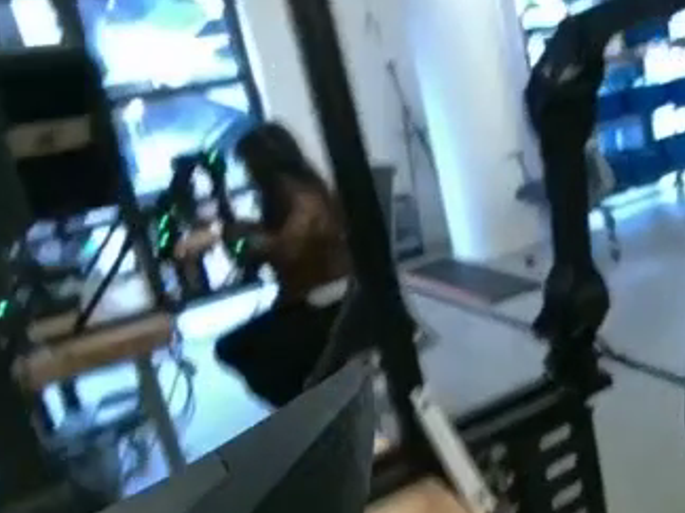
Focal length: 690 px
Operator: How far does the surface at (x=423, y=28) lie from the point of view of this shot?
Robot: 494cm
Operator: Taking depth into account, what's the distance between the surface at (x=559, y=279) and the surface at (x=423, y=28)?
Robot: 444cm
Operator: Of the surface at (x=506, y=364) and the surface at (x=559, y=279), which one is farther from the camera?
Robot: the surface at (x=506, y=364)
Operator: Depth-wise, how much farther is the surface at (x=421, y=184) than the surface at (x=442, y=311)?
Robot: 81cm
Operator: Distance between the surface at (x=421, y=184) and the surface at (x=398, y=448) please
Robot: 460cm
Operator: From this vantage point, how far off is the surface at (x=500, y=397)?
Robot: 89cm
